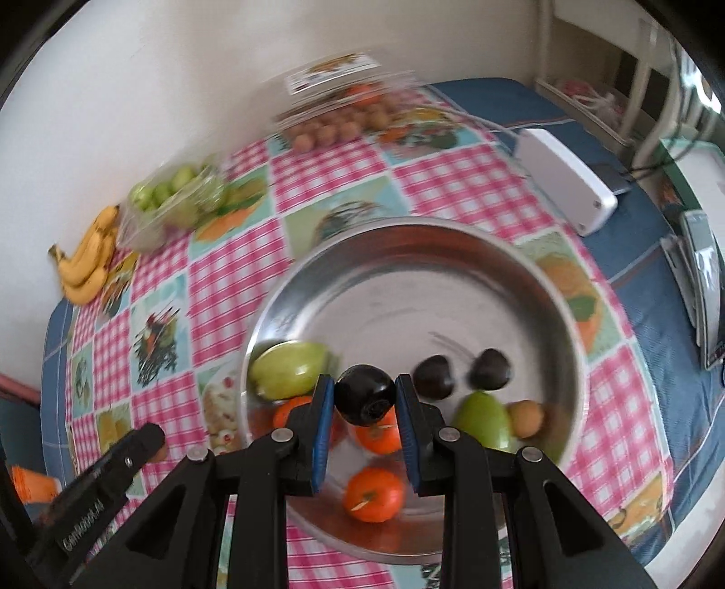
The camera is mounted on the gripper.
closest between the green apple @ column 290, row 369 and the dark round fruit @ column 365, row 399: The dark round fruit
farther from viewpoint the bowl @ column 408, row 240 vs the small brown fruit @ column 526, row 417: The bowl
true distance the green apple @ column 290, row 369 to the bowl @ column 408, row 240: 4.8 inches
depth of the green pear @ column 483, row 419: 5.4 inches
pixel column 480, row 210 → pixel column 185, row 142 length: 16.4 inches
